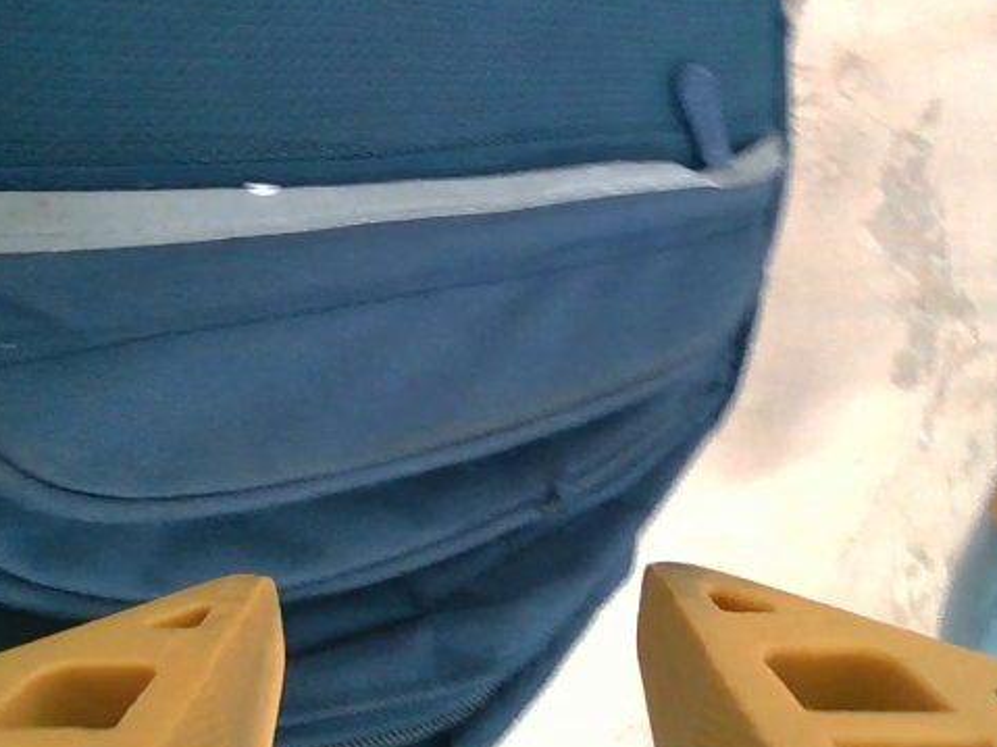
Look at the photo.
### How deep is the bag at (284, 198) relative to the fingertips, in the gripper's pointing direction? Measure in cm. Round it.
6 centimetres

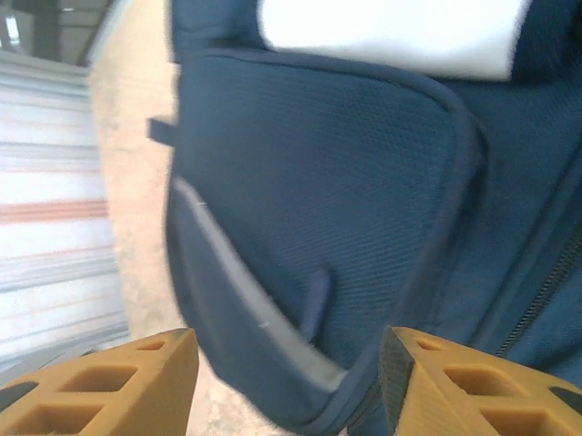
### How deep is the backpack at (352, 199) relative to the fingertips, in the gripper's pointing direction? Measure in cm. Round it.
7 centimetres

